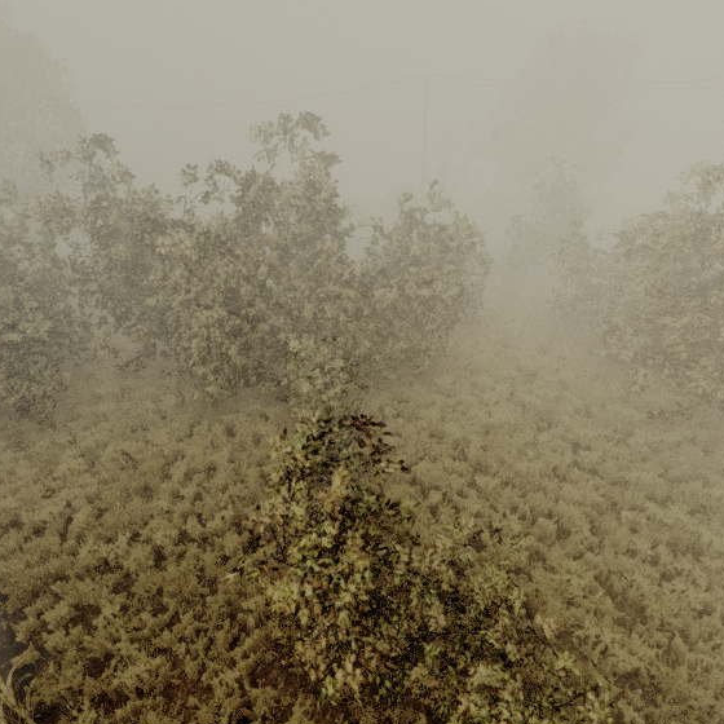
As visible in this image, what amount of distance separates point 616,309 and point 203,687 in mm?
14121

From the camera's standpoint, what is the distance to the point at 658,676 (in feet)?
19.0

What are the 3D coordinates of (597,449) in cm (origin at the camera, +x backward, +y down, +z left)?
(-1031, 227, -611)

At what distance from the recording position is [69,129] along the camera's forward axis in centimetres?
2661

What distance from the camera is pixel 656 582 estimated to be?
6718 mm

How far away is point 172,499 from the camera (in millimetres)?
9552

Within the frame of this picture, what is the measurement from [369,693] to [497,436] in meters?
6.27

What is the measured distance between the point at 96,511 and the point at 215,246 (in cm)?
665

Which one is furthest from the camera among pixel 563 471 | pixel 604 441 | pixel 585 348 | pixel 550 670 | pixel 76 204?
pixel 585 348

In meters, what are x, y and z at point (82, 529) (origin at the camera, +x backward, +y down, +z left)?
(-8.98, 3.60, 5.96)

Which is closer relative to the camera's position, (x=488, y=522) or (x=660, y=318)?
(x=488, y=522)

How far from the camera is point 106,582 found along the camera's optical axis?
768 centimetres

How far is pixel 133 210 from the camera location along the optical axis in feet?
38.8

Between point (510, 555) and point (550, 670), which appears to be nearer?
point (550, 670)

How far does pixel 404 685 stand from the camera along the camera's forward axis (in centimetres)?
495

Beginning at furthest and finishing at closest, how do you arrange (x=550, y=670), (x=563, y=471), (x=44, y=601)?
(x=563, y=471) > (x=44, y=601) > (x=550, y=670)

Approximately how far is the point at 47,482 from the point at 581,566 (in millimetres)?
12004

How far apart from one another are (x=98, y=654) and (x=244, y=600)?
223cm

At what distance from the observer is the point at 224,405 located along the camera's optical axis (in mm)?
12889

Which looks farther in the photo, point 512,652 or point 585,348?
point 585,348

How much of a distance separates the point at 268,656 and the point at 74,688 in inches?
111
